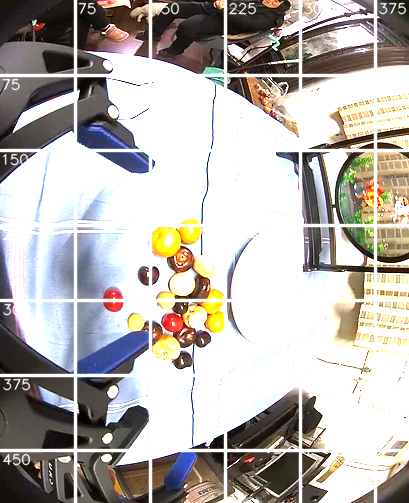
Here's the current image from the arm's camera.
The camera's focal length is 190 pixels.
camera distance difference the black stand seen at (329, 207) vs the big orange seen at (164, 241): 18 centimetres
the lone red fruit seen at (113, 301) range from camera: 23 centimetres
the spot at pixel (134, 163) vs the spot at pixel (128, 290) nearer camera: the spot at pixel (134, 163)
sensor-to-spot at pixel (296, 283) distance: 47 centimetres
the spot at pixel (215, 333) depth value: 33 centimetres
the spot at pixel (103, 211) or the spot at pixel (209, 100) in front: the spot at pixel (103, 211)
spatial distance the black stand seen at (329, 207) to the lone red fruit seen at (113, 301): 54 centimetres
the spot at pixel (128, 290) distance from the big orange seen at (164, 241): 9 centimetres
